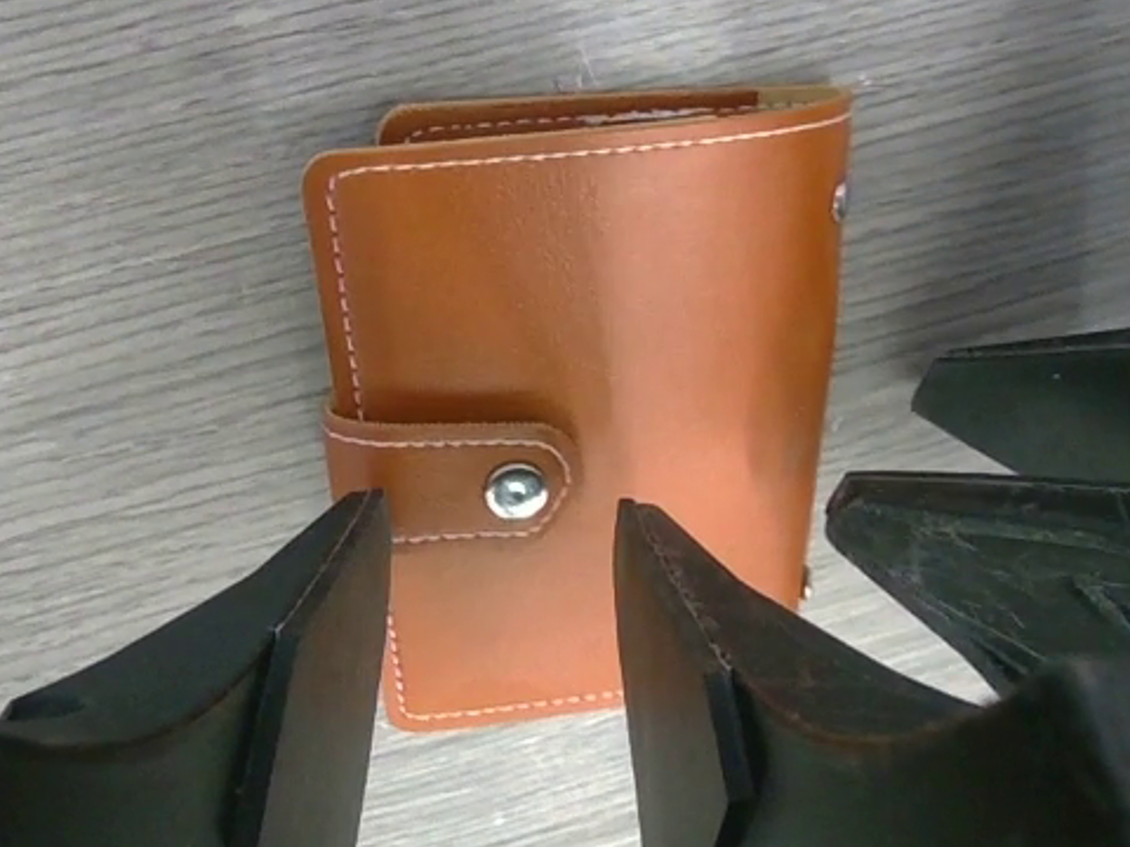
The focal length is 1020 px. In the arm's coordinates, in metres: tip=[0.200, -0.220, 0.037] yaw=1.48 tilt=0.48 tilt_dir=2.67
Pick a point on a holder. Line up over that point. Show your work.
Holder: pixel (589, 370)
Where the gripper would land: (488, 504)
Offset right in the picture ≈ 0.016 m
Offset up in the picture ≈ 0.021 m
Picture right, in the arm's axes = (cos(yaw), sin(yaw)) = (cos(1.48), sin(1.48)) = (0.091, 0.996)
Picture up, in the arm's axes = (-sin(yaw), cos(yaw)) = (-0.996, 0.091)
Move = offset right · picture right + offset up · picture up = 0.016 · (0.091, 0.996) + 0.021 · (-0.996, 0.091) = (-0.019, 0.018) m
Goal = tip + move = (0.200, -0.220) + (-0.019, 0.018) = (0.181, -0.202) m
Distance to move = √((-0.019)² + 0.018²) = 0.026 m
Lined up to begin with (within 0.02 m)? 0.026 ≥ 0.02, so no
